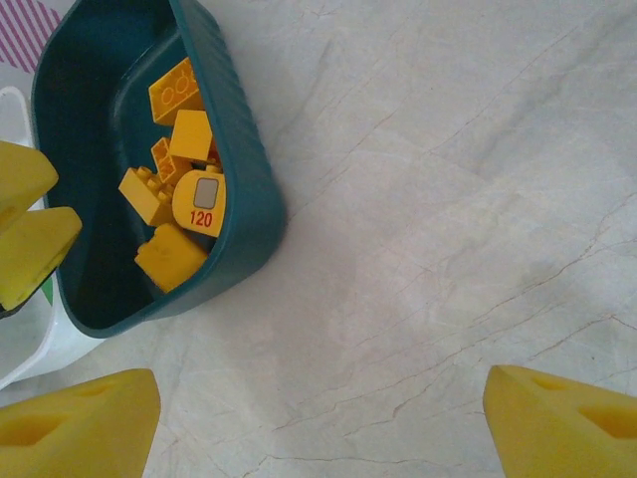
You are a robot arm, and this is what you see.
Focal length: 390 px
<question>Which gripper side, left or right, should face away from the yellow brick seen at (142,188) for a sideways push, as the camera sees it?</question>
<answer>right</answer>
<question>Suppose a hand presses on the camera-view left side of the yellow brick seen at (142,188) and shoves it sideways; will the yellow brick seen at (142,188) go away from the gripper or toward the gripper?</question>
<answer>toward the gripper</answer>
